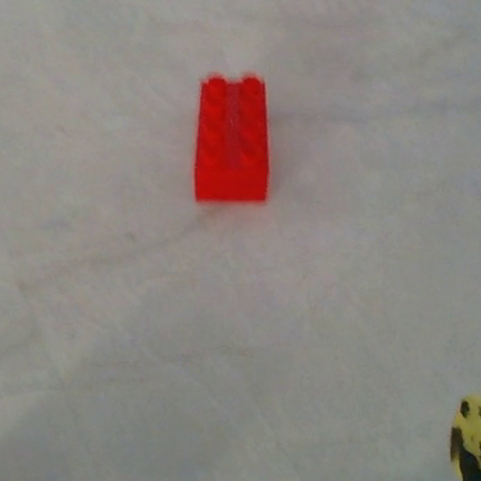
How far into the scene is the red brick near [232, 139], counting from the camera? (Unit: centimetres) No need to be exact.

24 cm or so.

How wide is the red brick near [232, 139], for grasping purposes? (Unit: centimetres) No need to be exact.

Just about 3 cm.

